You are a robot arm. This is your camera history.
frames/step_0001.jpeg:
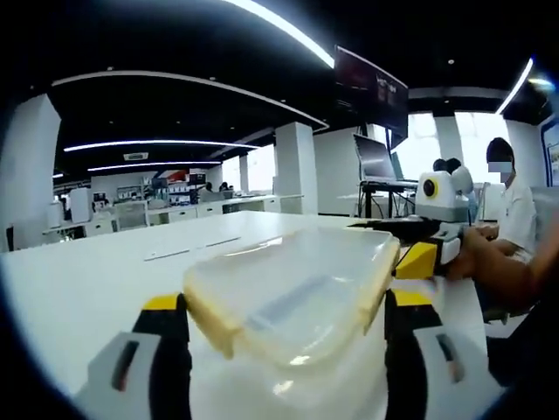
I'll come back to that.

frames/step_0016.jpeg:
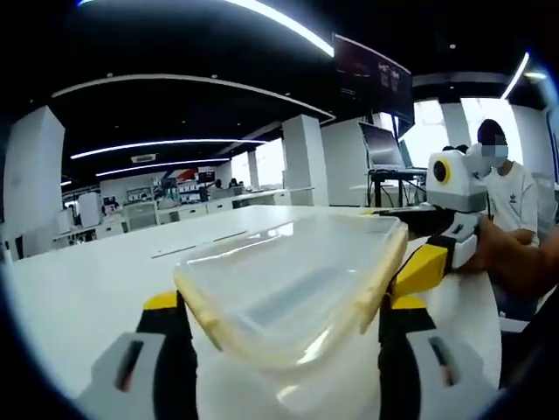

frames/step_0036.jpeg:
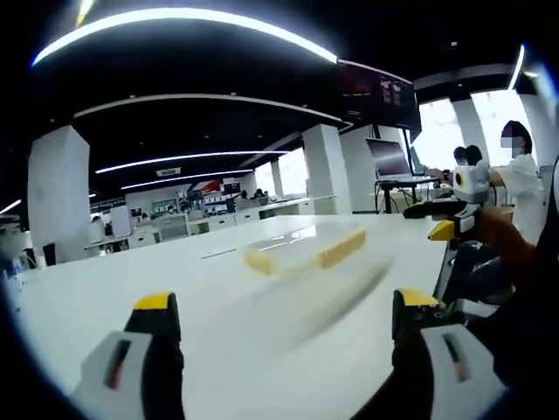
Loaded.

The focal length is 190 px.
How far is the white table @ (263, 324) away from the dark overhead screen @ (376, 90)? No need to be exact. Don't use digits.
one hundred twelve centimetres

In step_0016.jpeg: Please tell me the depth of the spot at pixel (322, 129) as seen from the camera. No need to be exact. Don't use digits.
four hundred eighty-eight centimetres

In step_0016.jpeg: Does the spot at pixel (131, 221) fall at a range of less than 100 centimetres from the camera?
no

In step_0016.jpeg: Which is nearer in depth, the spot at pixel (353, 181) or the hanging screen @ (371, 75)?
the hanging screen @ (371, 75)

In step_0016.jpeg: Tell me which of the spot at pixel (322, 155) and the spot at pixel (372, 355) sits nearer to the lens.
the spot at pixel (372, 355)

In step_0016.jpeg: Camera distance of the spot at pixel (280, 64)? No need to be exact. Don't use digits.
two hundred thirty centimetres

